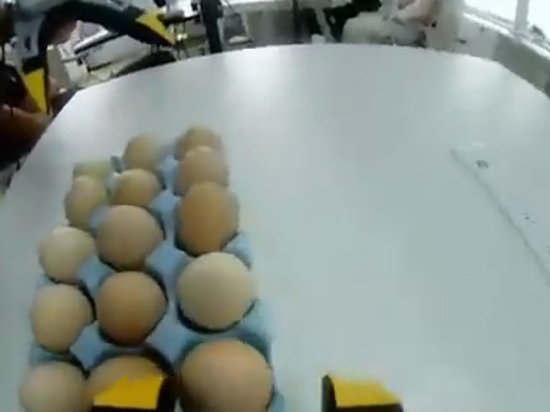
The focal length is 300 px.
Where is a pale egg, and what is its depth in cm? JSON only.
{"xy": [216, 286], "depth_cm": 14.2}
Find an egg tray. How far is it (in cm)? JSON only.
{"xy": [174, 336], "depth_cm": 13.8}
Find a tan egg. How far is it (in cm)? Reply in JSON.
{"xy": [129, 296], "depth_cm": 13.9}
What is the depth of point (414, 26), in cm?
142.2
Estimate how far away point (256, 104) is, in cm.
36.5
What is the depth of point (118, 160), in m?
0.257
